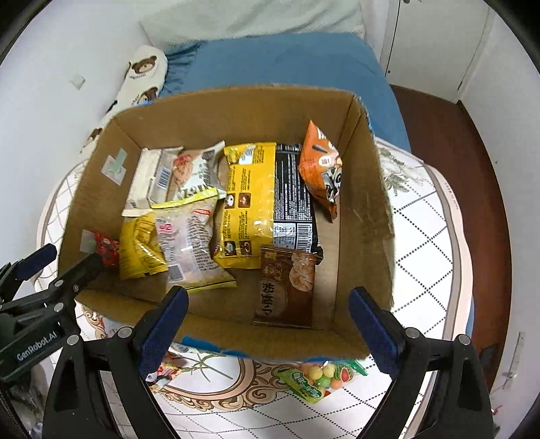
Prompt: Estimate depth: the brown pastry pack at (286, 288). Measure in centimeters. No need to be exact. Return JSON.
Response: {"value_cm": 21}

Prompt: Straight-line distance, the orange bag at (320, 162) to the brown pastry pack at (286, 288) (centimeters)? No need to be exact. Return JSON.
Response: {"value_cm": 14}

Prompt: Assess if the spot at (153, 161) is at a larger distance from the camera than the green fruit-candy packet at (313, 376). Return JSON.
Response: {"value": true}

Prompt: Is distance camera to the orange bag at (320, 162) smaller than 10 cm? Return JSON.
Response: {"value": false}

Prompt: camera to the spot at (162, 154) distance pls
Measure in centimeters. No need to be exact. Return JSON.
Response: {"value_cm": 29}

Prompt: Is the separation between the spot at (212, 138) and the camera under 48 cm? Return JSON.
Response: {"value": true}

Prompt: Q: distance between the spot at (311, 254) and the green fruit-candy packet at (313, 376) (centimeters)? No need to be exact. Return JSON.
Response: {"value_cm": 16}

